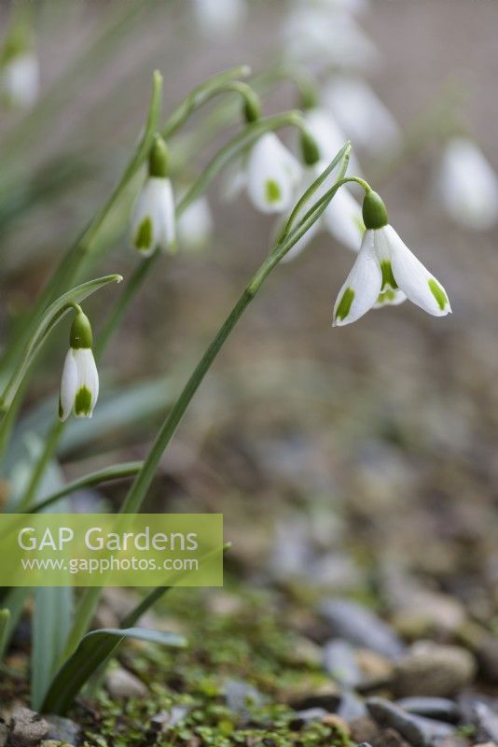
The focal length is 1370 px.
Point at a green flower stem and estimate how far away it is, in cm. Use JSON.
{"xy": [191, 388], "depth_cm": 31.4}
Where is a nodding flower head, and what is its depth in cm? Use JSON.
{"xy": [386, 272], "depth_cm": 31.6}
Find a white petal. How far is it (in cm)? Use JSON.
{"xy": [359, 285], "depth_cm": 31.2}
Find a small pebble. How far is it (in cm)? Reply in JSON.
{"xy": [434, 670], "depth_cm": 39.9}
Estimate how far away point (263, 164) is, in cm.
36.3
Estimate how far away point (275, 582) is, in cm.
48.4
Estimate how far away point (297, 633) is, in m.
0.444
